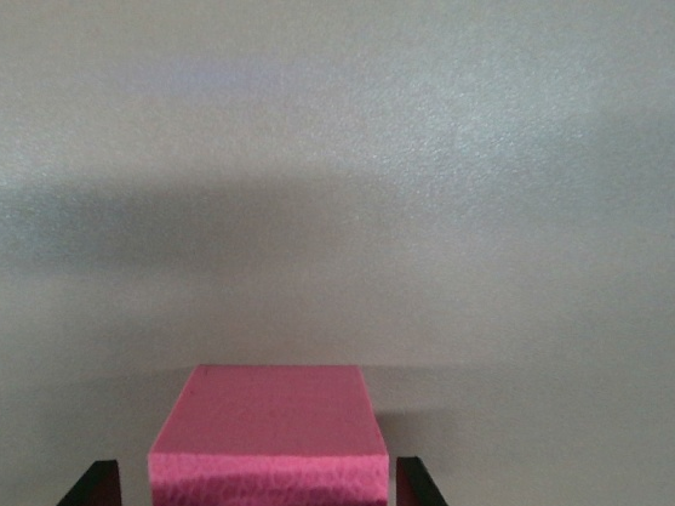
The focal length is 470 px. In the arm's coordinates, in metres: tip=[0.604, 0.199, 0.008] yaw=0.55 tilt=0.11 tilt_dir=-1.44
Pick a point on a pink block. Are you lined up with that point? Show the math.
Pink block: at (269, 461)
Where the gripper would land: (259, 464)
Error right in the image ≈ 0.008 m
Error up in the image ≈ 0.030 m
Image right, in the arm's axes = (cos(yaw), sin(yaw)) = (cos(0.55), sin(0.55)) = (0.853, 0.523)
Image up, in the arm's axes = (-sin(yaw), cos(yaw)) = (-0.523, 0.853)
Move = error right · image right + error up · image up = 0.008 · (0.853, 0.523) + 0.030 · (-0.523, 0.853) = (-0.009, 0.030) m
Goal = tip + move = (0.604, 0.199) + (-0.009, 0.030) = (0.595, 0.229) m
Length of the move = √((-0.009)² + 0.030²) = 0.031 m
Lined up (within 0.02 m)? 0.031 ≥ 0.02, so no
